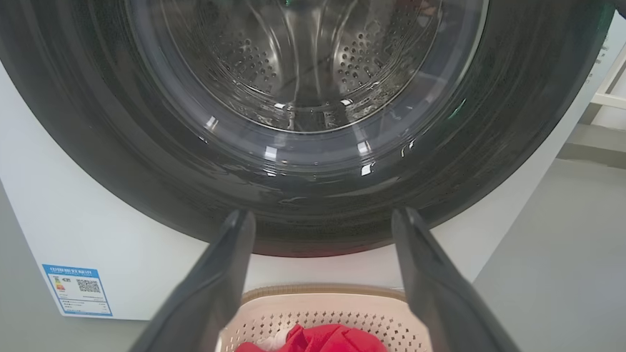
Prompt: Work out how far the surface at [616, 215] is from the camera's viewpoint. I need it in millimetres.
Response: Approx. 1072 millimetres.

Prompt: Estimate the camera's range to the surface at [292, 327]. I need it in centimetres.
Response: Approx. 48.0 centimetres.

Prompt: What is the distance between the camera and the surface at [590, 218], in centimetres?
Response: Approx. 103.4 centimetres.

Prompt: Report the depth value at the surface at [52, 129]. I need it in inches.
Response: Approx. 12.0 inches.

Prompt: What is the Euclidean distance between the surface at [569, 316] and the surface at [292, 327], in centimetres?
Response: Approx. 62.0 centimetres.

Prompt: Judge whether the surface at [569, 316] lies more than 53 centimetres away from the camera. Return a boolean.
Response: True

